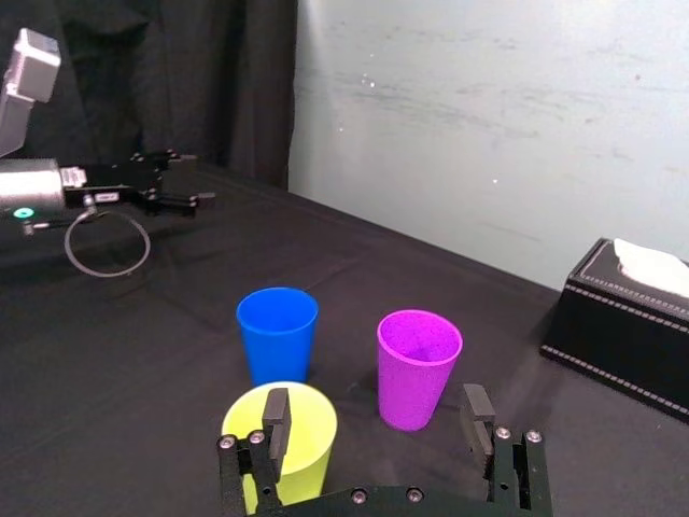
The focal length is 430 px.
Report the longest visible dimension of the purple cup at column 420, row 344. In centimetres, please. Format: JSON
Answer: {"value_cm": 9.3}
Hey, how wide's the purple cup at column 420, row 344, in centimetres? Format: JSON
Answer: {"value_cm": 5.3}
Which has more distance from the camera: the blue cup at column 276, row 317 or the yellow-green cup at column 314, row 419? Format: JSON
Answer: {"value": "blue cup"}
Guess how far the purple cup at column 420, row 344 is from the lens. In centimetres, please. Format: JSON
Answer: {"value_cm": 35.7}
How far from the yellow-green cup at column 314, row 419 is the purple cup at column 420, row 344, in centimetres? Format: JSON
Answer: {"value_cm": 12.6}
